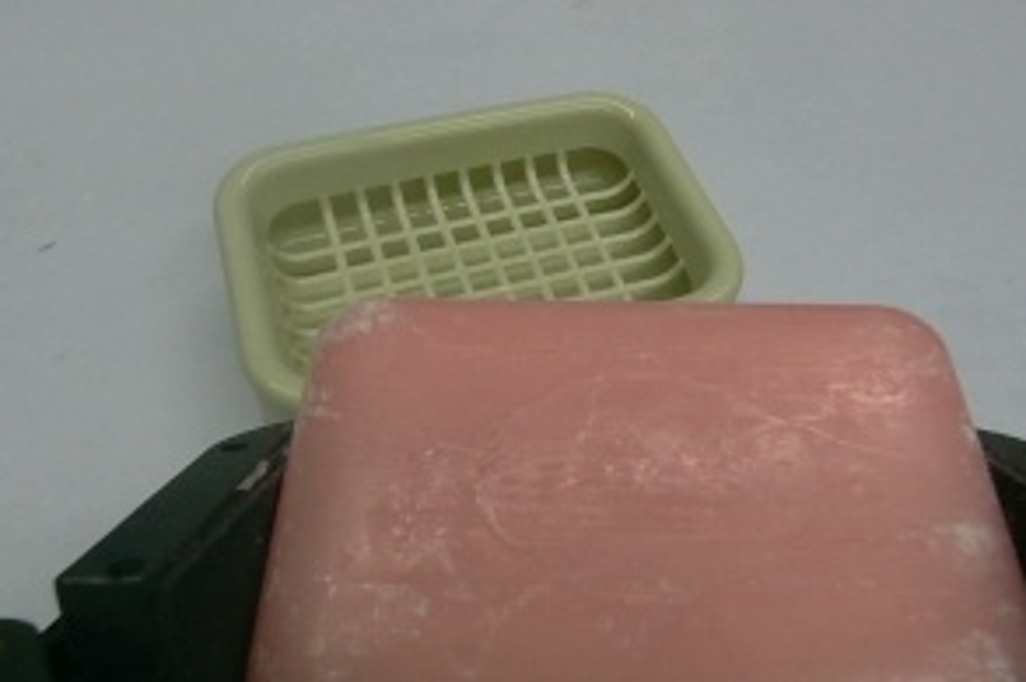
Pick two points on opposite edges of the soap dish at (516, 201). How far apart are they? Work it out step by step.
Real size ≈ 11.9 cm
Opposite edges: (233, 292), (692, 176)
Apparent size = sqrt((692 - 233)^2 + (292 - 176)^2) = 473 px
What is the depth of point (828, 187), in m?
0.251
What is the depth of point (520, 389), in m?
0.076
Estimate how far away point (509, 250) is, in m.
0.209
